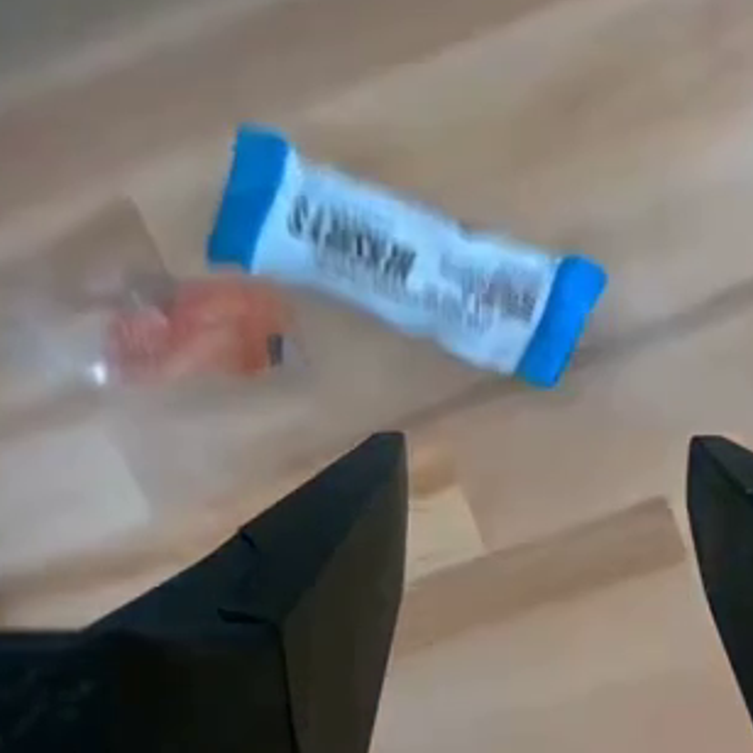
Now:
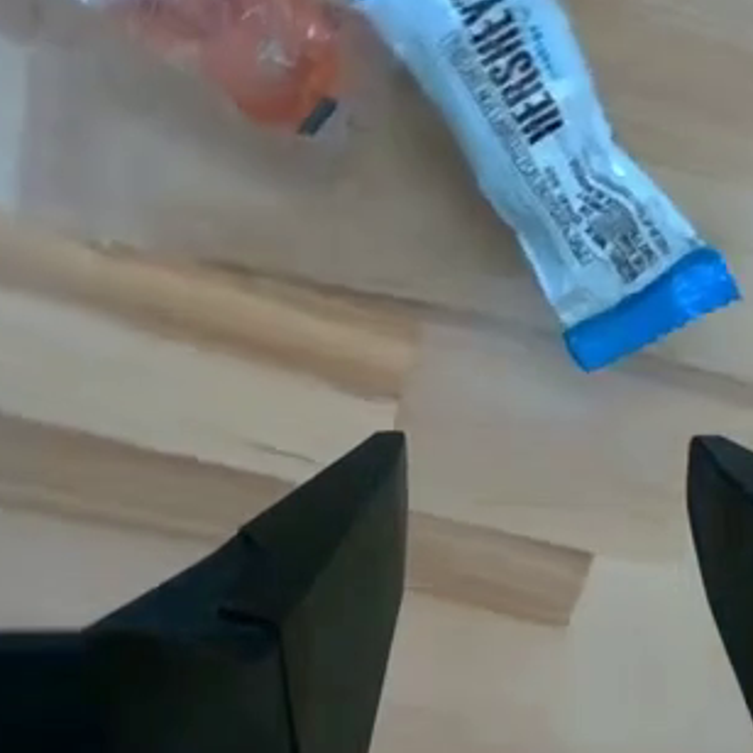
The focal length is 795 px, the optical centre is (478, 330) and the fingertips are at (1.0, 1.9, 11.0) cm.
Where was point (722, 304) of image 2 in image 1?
[601, 287]
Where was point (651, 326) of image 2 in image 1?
[570, 331]
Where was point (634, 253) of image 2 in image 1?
[518, 298]
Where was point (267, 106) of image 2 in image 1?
[244, 362]
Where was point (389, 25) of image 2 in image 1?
[277, 272]
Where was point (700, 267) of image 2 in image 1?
[572, 273]
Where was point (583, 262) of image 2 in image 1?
[486, 329]
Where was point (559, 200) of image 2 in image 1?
[444, 302]
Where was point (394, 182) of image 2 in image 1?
[349, 353]
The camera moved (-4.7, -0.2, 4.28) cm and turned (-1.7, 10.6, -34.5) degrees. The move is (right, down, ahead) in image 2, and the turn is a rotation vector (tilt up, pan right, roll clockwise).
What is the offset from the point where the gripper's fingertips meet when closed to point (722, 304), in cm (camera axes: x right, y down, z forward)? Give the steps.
Same point in image 1: (601, 287)
Lens distortion: small
Corrected for the turn = (601, 287) rotated by (1.7, -10.6, 34.5) degrees = (471, 299)
Parallax in x = 471 - 722 = -251 px
Pixels from centre = 471 - 478 = -7 px
Depth = (focal length × move right - pixels from centre × move ahead) / parallax = (795 × (-4.7) - (-7) × 4.28) / (-251) = (-3736.5 - (-29.96)) / (-251) = -3706.54 / (-251) = 14.8 cm
Right of the camera = (x - centre x) × depth / focal length = (722 - 478) × 14.8 / 795 = 4.5 cm
Down from the camera = (y - centre y) × depth / focal length = (304 - 330) × 14.8 / 795 = -0.5 cm
Offset = (right, down, depth) - fingertips = (4.5, -0.5, 14.8) - (1.0, 1.9, 11.0) = (3.5, -2.4, 3.8) cm
Is that point where the fingertips would close? no
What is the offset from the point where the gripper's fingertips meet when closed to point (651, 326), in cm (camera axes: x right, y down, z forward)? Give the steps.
Same point in image 1: (570, 331)
Lens distortion: small
Corrected for the turn = (570, 331) rotated by (1.7, -10.6, 34.5) degrees = (421, 318)
Parallax in x = 421 - 651 = -230 px
Pixels from centre = 421 - 478 = -57 px
Depth = (focal length × move right - pixels from centre × move ahead) / parallax = (795 × (-4.7) - (-57) × 4.28) / (-230) = (-3736.5 - (-243.96)) / (-230) = -3492.54 / (-230) = 15.2 cm
Right of the camera = (x - centre x) × depth / focal length = (651 - 478) × 15.2 / 795 = 3.3 cm
Down from the camera = (y - centre y) × depth / focal length = (326 - 330) × 15.2 / 795 = -0.1 cm
Offset = (right, down, depth) - fingertips = (3.3, -0.1, 15.2) - (1.0, 1.9, 11.0) = (2.3, -2.0, 4.2) cm
Is that point where the fingertips would close? no
